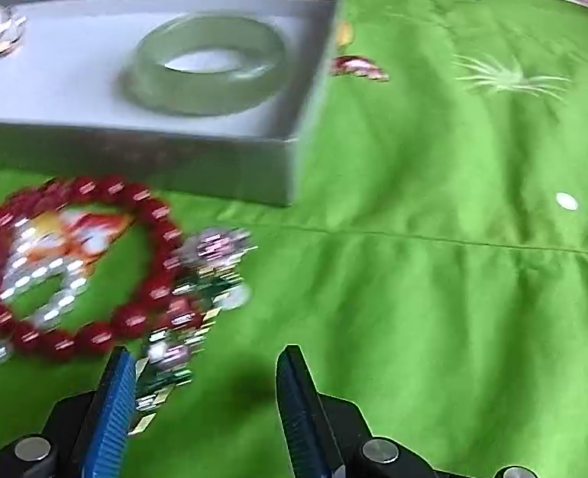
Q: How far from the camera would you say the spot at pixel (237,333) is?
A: about 141 millimeters
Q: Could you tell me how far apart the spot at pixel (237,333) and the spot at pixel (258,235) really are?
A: about 39 millimeters
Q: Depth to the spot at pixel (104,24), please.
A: about 280 millimeters
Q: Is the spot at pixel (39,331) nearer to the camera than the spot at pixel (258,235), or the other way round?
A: the spot at pixel (39,331)
